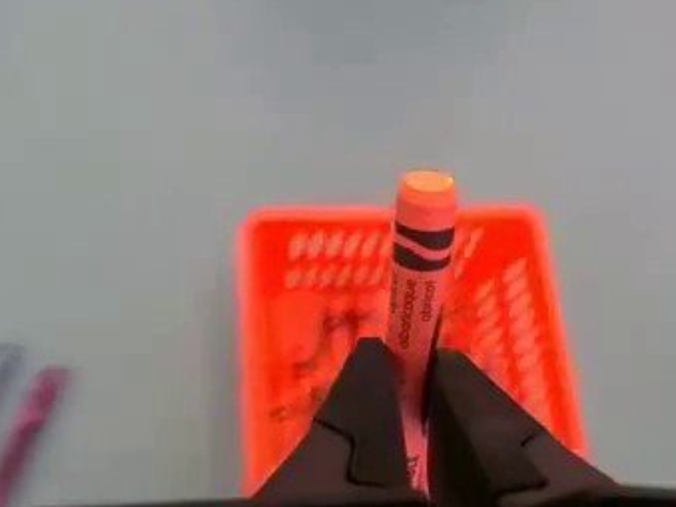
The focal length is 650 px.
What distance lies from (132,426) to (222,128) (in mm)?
139

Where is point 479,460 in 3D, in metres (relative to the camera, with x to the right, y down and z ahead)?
(0.015, 0.022, 0.067)

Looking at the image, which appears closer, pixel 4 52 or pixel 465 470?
pixel 465 470

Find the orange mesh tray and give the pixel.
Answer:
[284, 314]

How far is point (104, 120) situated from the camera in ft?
0.99

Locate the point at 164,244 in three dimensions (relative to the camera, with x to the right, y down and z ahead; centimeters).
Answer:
(-7.5, -0.4, 28.4)

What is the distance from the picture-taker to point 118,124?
30.1 cm

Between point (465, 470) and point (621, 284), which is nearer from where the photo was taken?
point (465, 470)

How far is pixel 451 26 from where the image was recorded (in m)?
0.35

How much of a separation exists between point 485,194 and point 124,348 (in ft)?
0.59

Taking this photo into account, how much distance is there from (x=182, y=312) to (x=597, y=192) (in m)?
0.21

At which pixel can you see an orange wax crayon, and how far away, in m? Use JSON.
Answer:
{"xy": [417, 266], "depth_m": 0.092}

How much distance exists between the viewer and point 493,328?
26.6 centimetres

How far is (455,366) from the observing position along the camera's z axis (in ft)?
0.31

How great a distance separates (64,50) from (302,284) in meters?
0.16

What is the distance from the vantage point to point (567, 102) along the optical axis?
33.8 centimetres

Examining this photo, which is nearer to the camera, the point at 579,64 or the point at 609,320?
the point at 609,320

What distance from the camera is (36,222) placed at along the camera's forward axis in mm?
280

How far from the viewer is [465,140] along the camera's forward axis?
1.057ft
